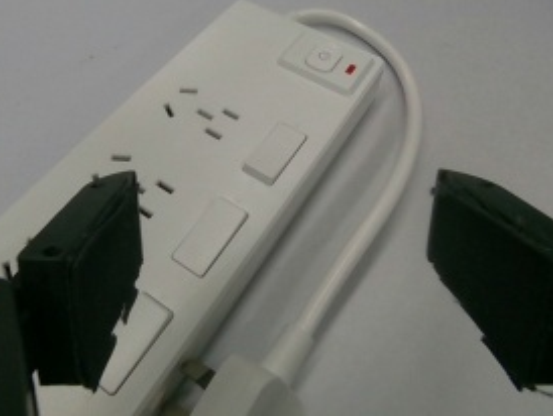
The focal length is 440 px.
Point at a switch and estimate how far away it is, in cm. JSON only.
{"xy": [214, 229], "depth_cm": 15.9}
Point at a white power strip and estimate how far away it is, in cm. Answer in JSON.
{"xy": [231, 130], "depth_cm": 18.3}
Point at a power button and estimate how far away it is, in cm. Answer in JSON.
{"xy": [321, 59], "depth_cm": 20.3}
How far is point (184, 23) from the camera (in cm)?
25.7
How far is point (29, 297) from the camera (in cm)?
6.7
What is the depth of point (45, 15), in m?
0.26
